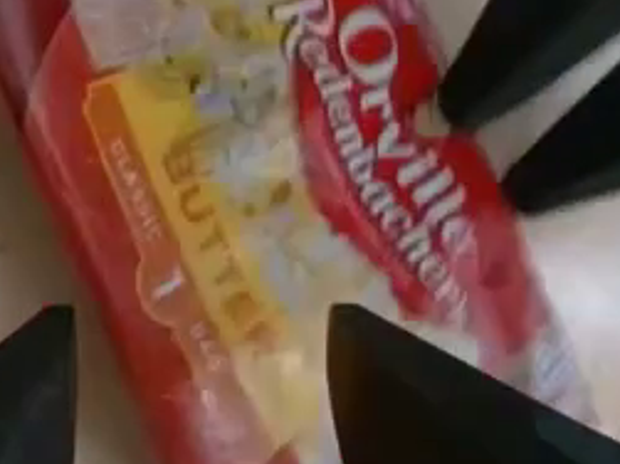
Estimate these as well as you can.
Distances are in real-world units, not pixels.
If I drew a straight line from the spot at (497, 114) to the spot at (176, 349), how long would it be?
Straight line: 3.5 in.

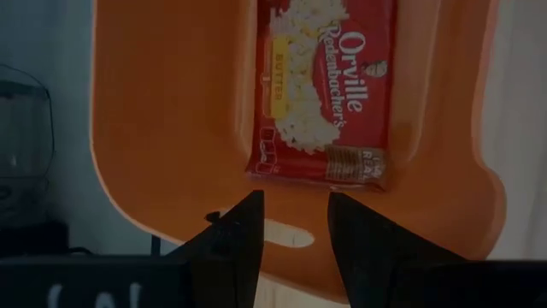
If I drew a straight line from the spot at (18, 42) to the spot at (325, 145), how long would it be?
Straight line: 107.8 in.

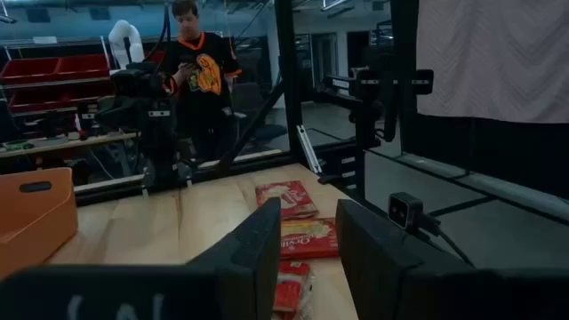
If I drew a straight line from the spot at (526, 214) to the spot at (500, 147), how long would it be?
Straight line: 23.9 in.

